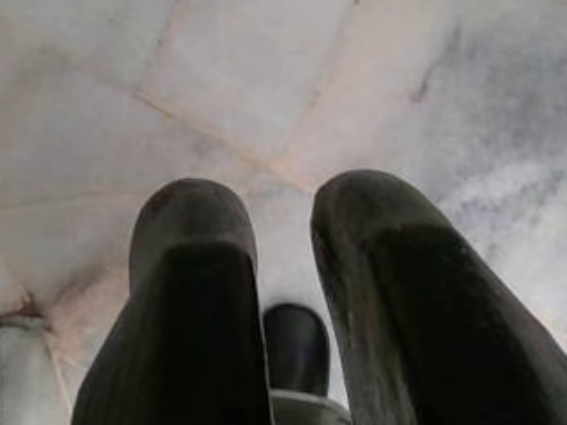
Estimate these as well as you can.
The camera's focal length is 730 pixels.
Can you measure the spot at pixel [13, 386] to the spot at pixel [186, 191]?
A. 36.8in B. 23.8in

B

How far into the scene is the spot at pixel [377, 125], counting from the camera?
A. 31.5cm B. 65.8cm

B

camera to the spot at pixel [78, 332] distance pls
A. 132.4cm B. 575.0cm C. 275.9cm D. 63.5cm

D

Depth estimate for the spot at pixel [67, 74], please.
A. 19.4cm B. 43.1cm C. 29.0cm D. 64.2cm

D

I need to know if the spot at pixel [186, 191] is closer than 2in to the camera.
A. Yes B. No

B

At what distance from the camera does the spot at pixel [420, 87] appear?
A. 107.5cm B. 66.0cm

B

